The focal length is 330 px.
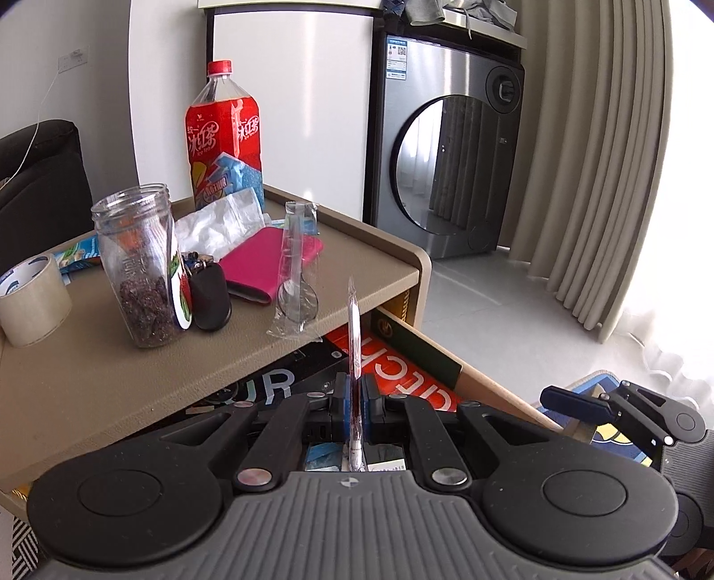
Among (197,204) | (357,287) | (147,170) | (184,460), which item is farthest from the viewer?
(147,170)

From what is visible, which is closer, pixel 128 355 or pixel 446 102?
pixel 128 355

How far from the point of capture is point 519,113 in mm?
988

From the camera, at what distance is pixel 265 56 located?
71.0 cm

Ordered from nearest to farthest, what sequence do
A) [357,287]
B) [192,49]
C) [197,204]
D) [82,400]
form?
[82,400], [357,287], [197,204], [192,49]

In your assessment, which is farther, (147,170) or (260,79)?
(147,170)

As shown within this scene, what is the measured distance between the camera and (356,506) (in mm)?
53

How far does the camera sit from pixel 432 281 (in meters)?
1.16

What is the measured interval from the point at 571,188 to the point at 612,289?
376 millimetres

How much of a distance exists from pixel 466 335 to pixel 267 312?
2.593 ft

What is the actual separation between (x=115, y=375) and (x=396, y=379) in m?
0.25

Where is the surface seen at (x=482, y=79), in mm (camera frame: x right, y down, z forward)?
(434, -733, 872)

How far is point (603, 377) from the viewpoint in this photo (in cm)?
74.9

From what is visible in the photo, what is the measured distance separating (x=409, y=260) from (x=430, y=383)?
122 mm

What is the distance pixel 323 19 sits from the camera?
68.3cm

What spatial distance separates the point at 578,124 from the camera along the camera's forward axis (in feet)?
2.66

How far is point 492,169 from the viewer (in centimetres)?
109.1

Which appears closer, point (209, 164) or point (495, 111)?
point (209, 164)

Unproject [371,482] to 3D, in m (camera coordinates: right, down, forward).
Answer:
(0.004, 0.037, 0.060)

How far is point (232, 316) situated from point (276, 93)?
2.633ft

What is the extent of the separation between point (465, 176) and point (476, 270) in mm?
371

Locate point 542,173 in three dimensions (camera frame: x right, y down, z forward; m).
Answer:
(0.710, -0.469, 1.038)

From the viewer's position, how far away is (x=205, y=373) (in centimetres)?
20.0
